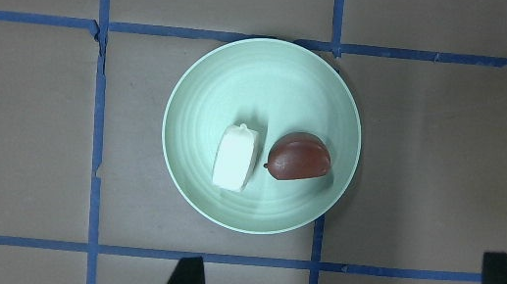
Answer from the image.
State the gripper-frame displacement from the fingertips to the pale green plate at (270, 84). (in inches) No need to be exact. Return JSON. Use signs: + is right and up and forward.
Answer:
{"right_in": -2, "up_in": 2, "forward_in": 13}
